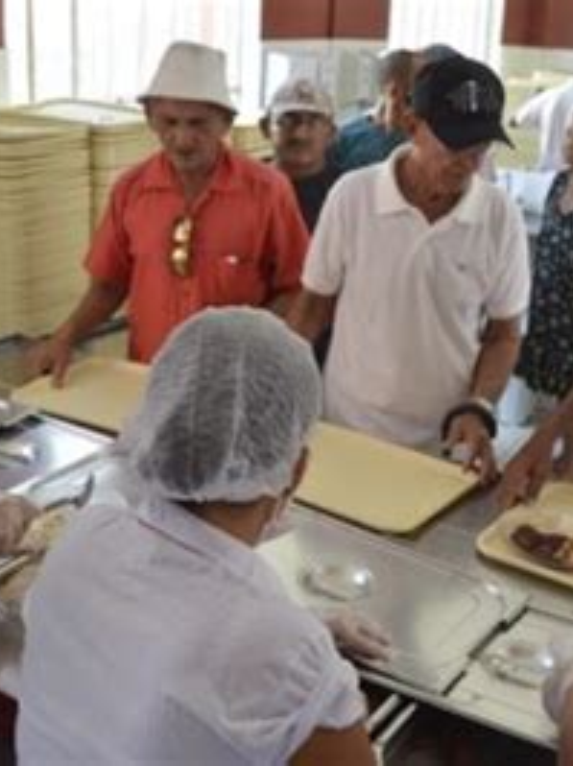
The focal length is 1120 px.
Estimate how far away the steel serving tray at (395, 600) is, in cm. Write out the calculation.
Endpoints: (258, 551), (484, 641)
Actual span ≈ 30.6 cm
Span in the image = √((484 - 258)² + (641 - 551)²) = 243 px
Depth = focal length · actual span / span in the image = 1120 · 30.6 / 243 = 141.0 cm
